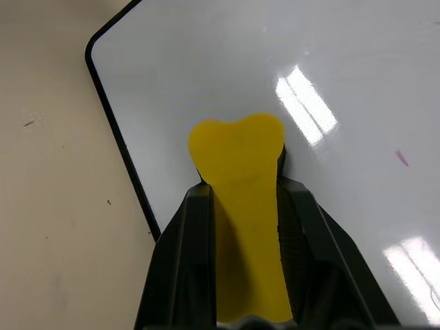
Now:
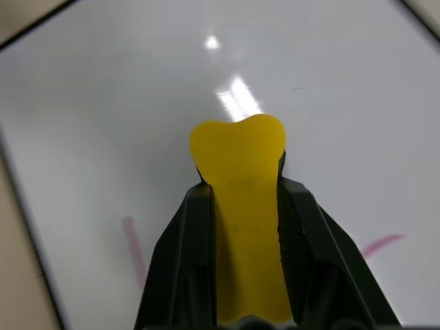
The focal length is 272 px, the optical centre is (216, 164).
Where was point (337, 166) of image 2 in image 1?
out of view
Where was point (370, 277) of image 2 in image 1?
on the gripper
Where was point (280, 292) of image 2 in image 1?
moved
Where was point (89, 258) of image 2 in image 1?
hidden
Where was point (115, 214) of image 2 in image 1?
hidden
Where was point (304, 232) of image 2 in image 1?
on the gripper
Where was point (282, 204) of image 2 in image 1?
on the gripper
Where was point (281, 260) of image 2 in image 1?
on the gripper
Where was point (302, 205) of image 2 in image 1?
on the gripper
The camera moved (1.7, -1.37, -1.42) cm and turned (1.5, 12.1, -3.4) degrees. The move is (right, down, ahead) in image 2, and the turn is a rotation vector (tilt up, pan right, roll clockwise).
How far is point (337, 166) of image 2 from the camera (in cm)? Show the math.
In image 1: out of view, so can't triangulate
Depth by eye ~ 11.2 cm
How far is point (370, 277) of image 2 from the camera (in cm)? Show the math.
In image 1: it moves with the camera, so can't triangulate
Depth by eye ~ 5.9 cm
